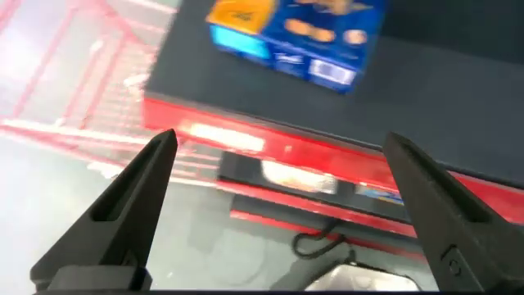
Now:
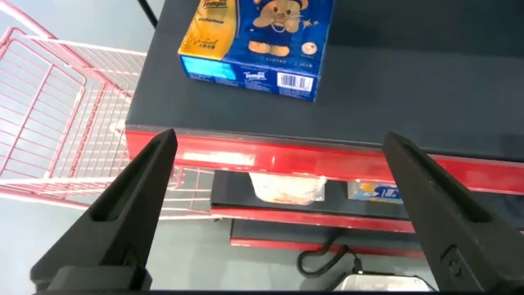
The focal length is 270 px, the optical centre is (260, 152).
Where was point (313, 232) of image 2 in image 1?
[314, 217]
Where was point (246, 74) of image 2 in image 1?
[277, 55]
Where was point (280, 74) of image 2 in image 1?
[317, 62]
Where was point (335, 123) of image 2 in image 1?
[366, 123]
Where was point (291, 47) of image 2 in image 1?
[336, 33]
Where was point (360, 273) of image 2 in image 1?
[352, 264]
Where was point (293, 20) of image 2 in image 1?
[343, 0]
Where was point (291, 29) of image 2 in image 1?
[337, 11]
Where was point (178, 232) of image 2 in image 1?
[181, 194]
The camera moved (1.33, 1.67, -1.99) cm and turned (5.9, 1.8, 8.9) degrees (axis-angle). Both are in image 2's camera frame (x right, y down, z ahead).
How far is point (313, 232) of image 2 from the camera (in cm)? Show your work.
Match in image 1: (314, 217)
Lens distortion: small
Without the rotation = (314, 217) rotated by (-5.9, -1.8, -8.9) degrees = (318, 238)
Shift in y = 238 - 232 = 6 px, too small to triangulate
Depth: about 110.1 cm
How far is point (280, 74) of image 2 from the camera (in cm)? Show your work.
Match in image 1: (317, 62)
Lens distortion: small
Without the rotation = (317, 62) rotated by (-5.9, -1.8, -8.9) degrees = (295, 86)
Shift in x = 295 - 280 = 15 px
Pixels from centre = 295 - 260 = 35 px
Depth = (focal length * move right - pixels from centre * move ahead) / shift = (270 * 1.33 - 35 * (-1.99)) / 15 = (359.1 - (-69.65)) / 15 = 428.75 / 15 = 28.6 cm
